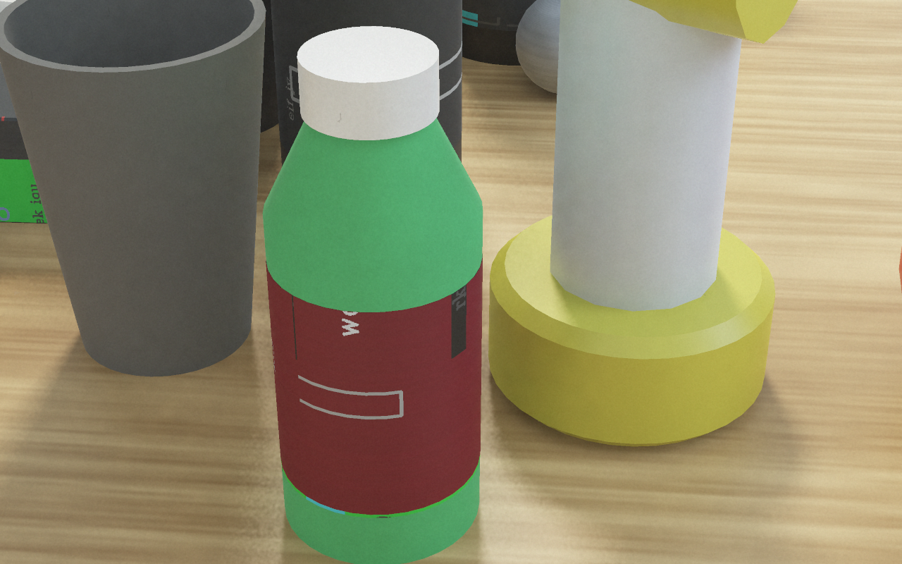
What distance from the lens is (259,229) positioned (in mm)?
501

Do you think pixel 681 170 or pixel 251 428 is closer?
pixel 681 170

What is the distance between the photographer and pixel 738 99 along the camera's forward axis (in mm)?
586

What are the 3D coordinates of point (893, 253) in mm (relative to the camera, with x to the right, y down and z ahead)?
(143, -9, 487)

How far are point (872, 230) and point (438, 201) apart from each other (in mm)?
227

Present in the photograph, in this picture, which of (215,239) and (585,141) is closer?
(585,141)

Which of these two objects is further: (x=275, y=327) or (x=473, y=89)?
(x=473, y=89)

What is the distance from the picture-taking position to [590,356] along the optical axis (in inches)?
15.15

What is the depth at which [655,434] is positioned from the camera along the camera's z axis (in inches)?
15.55

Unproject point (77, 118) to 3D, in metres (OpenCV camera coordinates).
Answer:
(-0.093, -0.041, 0.378)

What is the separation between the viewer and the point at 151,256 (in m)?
0.40

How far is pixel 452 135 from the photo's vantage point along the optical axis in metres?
0.52

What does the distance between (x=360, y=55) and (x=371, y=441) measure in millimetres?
87

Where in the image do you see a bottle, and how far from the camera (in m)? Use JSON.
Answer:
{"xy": [375, 305], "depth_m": 0.324}

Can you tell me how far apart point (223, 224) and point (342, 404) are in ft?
0.30

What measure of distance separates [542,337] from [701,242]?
48 mm

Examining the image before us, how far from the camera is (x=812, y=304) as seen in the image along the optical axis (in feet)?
1.51

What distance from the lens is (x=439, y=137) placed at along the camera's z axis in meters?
0.33
